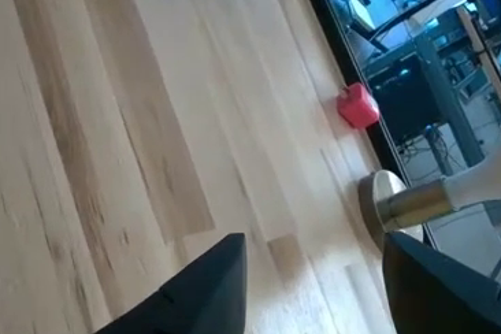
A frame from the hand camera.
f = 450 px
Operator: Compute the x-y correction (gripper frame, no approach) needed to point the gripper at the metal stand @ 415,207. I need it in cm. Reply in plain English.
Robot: The sideways and vertical offset from the gripper's axis to the metal stand @ 415,207 is 12.4 cm to the right and 13.6 cm down.
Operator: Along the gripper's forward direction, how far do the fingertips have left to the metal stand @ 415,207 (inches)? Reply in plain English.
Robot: Along the tool axis, the metal stand @ 415,207 sits beyond the tool tip by 12.5 in.
